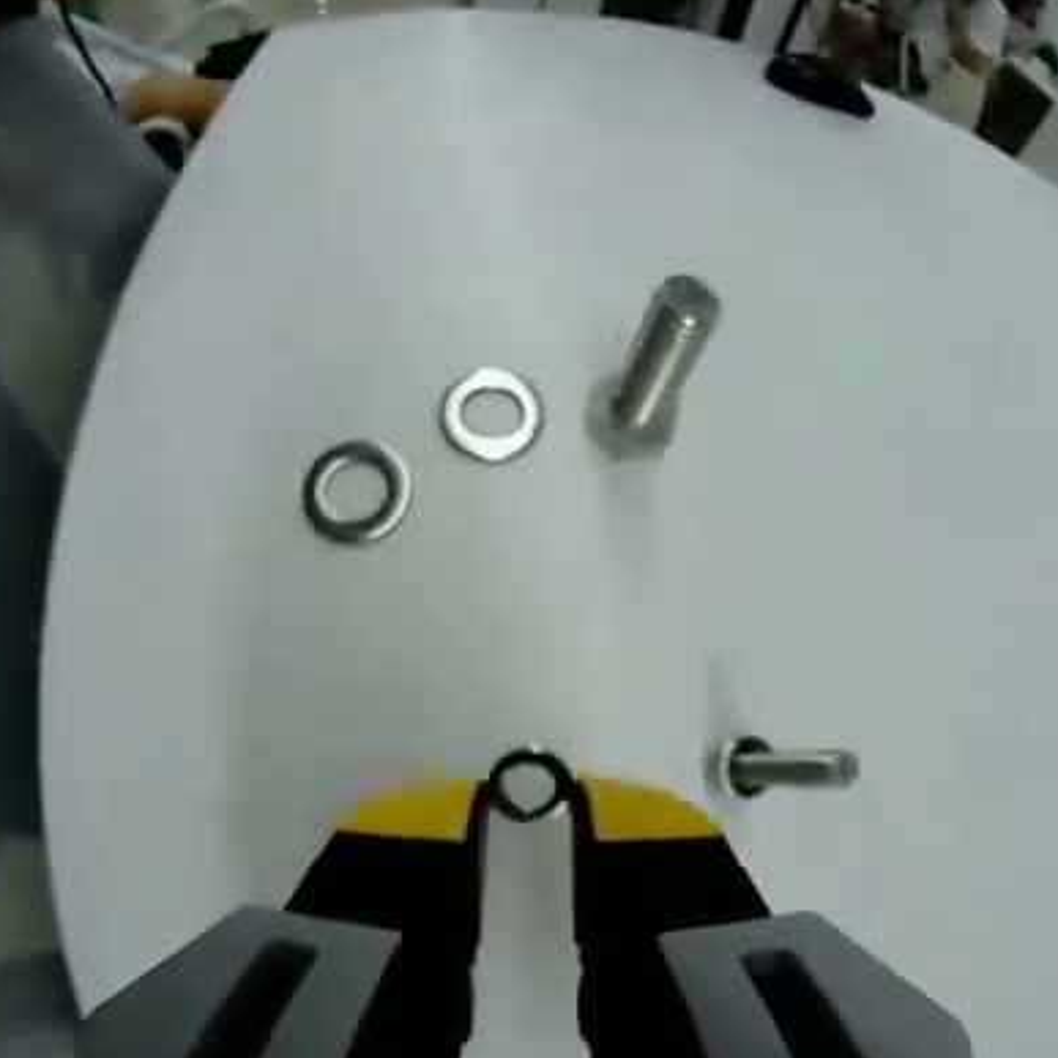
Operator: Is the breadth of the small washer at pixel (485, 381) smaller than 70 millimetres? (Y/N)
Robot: Y.
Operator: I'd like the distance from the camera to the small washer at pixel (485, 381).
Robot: 7.9 inches.
